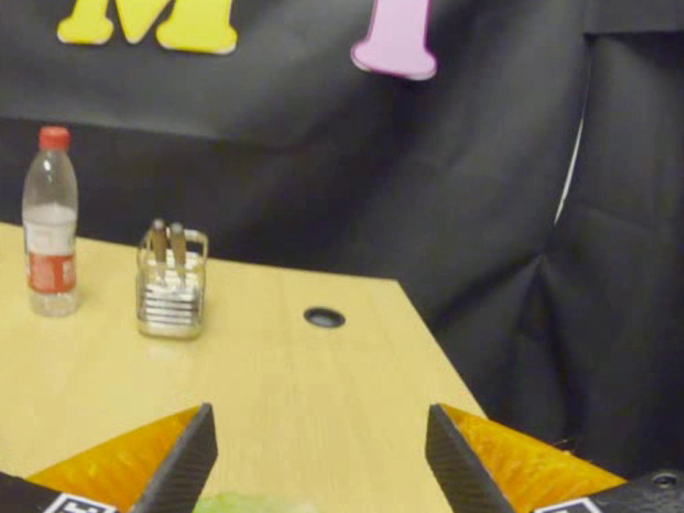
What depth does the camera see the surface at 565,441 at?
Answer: 74.2 centimetres
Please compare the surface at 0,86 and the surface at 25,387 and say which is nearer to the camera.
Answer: the surface at 25,387
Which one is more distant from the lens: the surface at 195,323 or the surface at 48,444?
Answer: the surface at 195,323
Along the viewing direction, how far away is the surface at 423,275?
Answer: 88.3 centimetres
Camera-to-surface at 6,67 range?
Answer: 56.4 centimetres
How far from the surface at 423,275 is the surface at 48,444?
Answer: 75.3 centimetres
